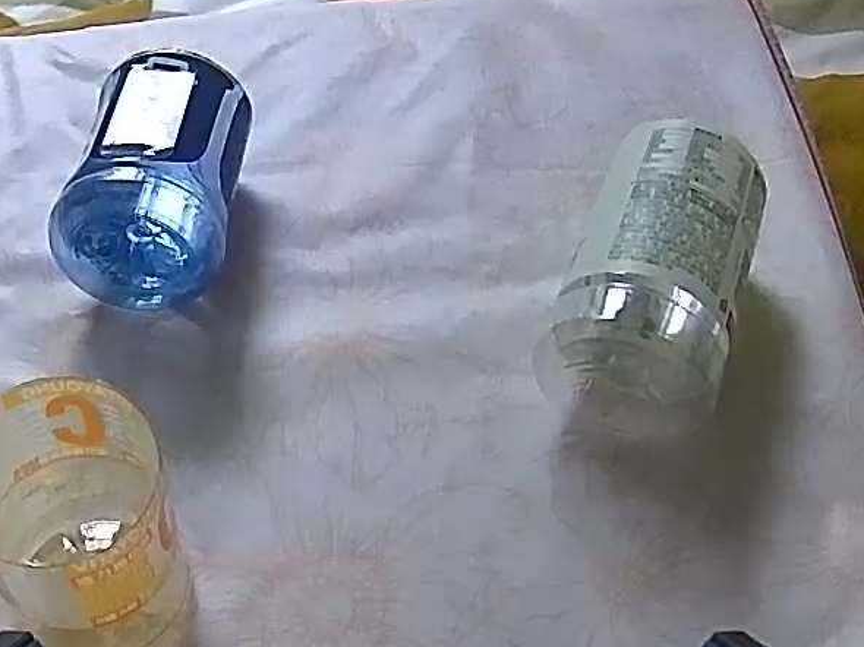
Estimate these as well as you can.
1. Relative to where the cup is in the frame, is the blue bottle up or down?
Up.
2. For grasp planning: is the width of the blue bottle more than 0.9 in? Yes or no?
Yes.
